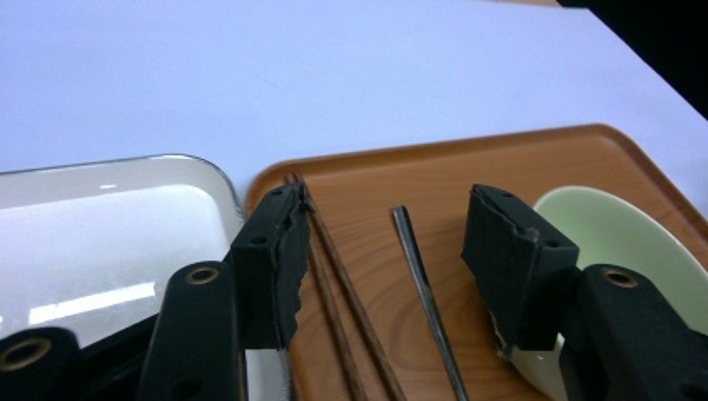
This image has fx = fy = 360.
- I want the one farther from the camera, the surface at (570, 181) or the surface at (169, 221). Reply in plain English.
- That's the surface at (570, 181).
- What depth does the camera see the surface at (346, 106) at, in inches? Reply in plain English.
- Approximately 11.1 inches.
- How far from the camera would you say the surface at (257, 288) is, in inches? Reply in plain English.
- Roughly 3.0 inches.
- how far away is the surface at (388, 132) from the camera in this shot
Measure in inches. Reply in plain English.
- The camera is 11.0 inches from the surface at (388, 132).
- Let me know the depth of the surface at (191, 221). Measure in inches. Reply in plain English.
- The surface at (191, 221) sits about 7.7 inches away.
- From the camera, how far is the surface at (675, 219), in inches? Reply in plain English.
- About 12.7 inches.
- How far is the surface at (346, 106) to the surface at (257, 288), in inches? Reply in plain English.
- Just about 8.9 inches.
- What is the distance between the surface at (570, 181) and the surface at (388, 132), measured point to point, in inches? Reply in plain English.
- Just about 6.5 inches.
